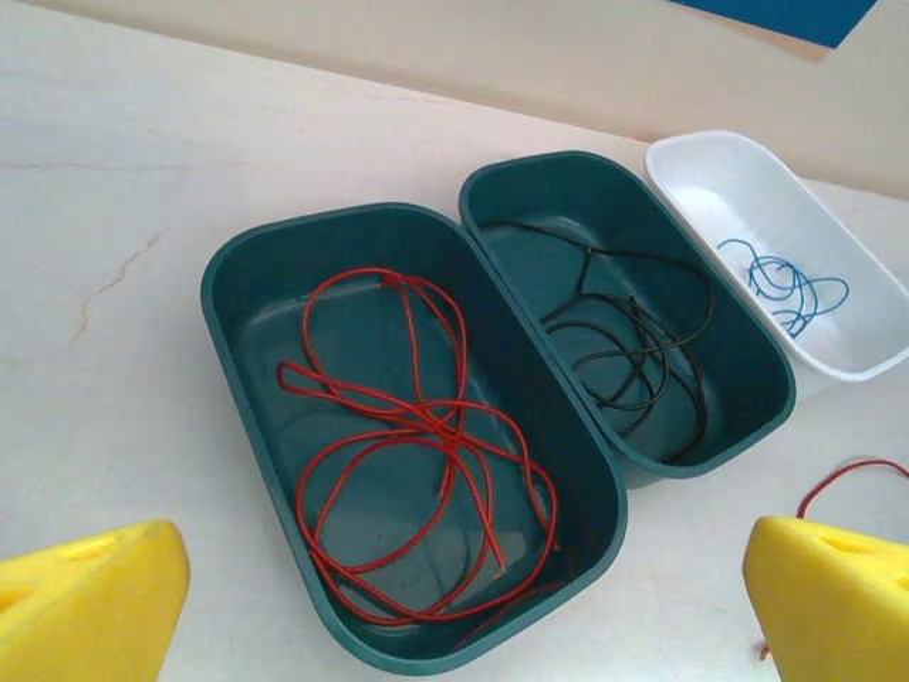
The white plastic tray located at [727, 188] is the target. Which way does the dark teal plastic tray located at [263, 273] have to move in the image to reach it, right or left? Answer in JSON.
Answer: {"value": "right"}
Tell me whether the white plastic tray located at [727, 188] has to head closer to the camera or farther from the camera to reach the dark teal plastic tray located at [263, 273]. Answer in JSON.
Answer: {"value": "closer"}
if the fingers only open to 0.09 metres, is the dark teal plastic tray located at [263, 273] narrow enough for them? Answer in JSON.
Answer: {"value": false}
